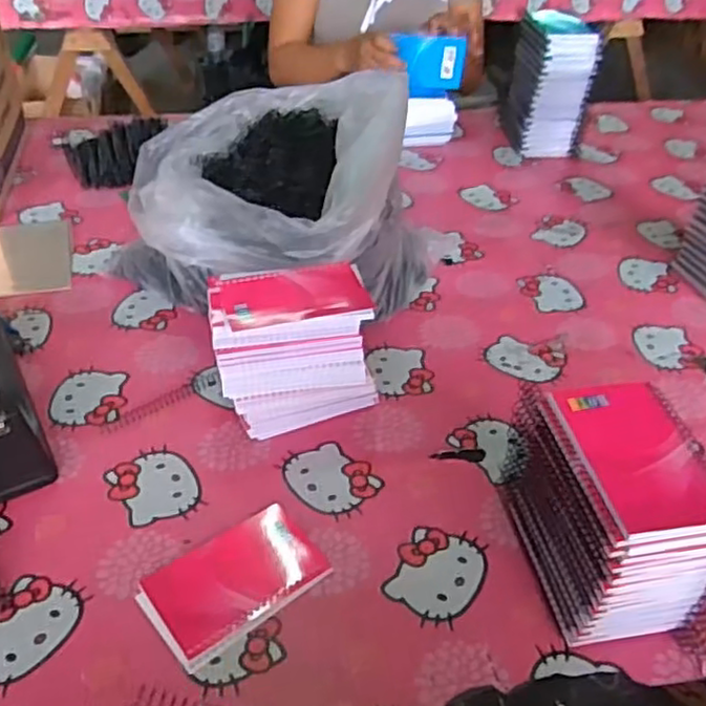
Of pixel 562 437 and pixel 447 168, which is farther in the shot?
pixel 447 168

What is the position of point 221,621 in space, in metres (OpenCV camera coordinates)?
(-0.099, 0.202, 0.535)

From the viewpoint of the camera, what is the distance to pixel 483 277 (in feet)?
3.043

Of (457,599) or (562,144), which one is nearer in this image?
(457,599)

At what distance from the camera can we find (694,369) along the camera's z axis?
0.798m

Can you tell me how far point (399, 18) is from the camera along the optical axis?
4.485ft

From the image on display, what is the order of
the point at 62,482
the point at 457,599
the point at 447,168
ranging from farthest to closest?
the point at 447,168
the point at 62,482
the point at 457,599

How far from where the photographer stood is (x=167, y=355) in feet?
2.545

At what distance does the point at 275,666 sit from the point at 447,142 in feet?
3.245

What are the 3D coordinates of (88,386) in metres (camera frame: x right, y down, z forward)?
(-0.273, 0.035, 0.733)

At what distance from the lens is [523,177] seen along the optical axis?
46.04 inches

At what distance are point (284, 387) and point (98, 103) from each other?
83.81 inches

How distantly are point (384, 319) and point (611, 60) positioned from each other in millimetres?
2210

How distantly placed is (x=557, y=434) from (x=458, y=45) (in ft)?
2.886

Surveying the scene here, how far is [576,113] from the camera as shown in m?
1.170

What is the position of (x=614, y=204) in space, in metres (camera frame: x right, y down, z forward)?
(0.404, -0.231, 1.104)

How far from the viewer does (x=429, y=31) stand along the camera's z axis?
1.210 metres

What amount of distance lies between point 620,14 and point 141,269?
2164 millimetres

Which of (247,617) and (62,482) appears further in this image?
(62,482)

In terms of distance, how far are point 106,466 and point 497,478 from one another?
359 mm

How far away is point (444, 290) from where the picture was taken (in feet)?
2.950

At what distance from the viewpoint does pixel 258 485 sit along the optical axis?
2.097 ft

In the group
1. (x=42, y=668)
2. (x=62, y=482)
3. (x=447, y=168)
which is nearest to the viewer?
(x=42, y=668)
